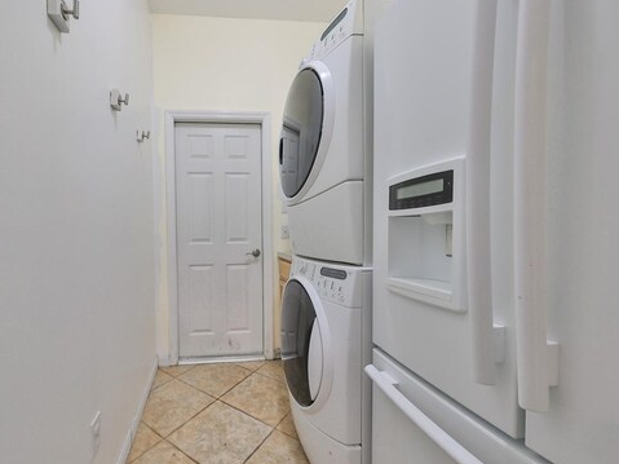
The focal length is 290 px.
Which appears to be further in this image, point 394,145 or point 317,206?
point 317,206

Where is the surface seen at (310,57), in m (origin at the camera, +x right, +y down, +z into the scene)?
(-0.01, -0.70, 1.21)

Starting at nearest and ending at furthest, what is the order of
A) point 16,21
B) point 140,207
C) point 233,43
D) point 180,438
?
point 16,21 → point 180,438 → point 140,207 → point 233,43

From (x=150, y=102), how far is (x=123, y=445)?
214cm

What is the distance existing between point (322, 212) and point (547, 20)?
0.76 metres

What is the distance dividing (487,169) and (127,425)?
1.71 m

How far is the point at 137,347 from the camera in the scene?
5.03ft

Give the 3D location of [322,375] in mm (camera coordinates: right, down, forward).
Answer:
(36, 497, 1011)

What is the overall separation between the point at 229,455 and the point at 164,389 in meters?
0.80

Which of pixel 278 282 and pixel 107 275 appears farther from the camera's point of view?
pixel 278 282

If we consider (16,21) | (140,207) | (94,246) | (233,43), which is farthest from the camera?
(233,43)

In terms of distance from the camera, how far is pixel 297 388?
1.22 metres

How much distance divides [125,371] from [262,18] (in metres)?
2.59

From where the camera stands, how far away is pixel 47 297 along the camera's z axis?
26.0 inches

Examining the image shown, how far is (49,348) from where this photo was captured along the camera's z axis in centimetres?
66

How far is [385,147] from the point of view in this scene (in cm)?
80

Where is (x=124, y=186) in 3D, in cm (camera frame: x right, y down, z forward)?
(-94, -23, 139)

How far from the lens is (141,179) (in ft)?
5.80

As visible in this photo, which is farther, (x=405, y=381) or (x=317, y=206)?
(x=317, y=206)

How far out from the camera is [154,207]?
84.9 inches

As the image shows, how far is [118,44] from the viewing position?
1.32 meters

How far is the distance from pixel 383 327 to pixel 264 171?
184 centimetres

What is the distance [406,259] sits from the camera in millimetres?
760
